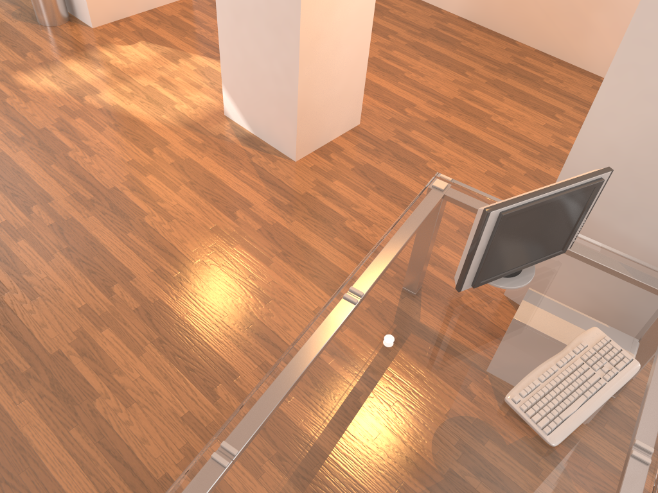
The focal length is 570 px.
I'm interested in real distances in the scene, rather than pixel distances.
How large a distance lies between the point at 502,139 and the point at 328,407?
9.41 ft

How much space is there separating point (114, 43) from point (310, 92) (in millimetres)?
2075

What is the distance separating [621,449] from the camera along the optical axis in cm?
164

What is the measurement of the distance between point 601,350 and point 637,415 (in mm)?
217

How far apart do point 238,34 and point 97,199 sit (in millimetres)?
1275

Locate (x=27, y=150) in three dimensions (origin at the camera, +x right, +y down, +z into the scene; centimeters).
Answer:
(-187, -60, 353)

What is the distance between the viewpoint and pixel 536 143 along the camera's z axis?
13.0 feet

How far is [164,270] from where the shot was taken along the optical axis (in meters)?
2.95

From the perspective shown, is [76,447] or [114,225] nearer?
[76,447]

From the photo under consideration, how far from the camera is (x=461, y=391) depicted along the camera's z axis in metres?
1.73

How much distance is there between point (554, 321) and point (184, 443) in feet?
4.97

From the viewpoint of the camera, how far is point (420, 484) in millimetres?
1529

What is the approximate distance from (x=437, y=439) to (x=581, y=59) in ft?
13.6

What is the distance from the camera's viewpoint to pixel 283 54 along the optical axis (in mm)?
3195

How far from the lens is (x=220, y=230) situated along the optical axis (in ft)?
10.4

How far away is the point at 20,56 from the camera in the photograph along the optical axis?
14.0 feet

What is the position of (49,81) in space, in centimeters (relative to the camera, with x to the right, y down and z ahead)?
(-200, -118, 408)

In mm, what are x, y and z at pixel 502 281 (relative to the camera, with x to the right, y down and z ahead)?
(619, 125, 2035)

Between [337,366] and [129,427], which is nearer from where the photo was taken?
[337,366]

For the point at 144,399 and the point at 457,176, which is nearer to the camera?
the point at 144,399

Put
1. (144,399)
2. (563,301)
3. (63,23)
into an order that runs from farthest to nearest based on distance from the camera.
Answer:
(63,23) > (144,399) > (563,301)

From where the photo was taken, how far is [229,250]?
308cm

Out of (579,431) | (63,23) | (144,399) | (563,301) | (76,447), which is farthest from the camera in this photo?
(63,23)
